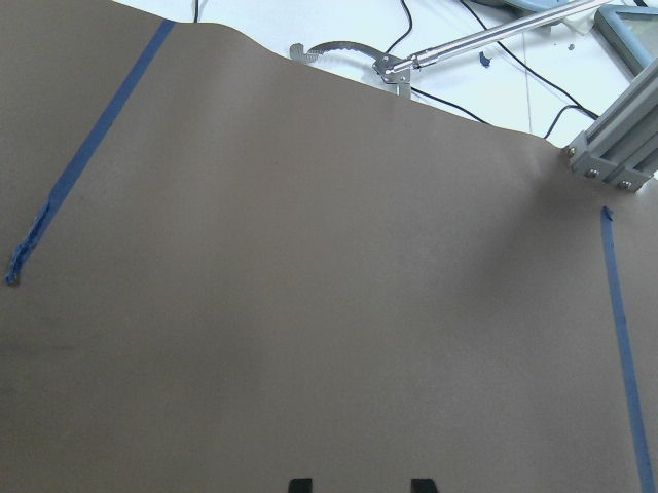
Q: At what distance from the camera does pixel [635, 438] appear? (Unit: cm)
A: I'd say 30.8 cm.
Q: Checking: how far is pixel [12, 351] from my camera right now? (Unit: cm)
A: The depth is 24.7 cm.
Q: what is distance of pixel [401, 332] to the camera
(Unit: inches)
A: Looks like 12.1 in.
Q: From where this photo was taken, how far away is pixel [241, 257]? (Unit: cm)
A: 30.7 cm or so.
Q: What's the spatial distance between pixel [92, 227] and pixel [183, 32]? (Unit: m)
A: Just about 0.200 m.
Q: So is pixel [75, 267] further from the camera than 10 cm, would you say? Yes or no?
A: yes
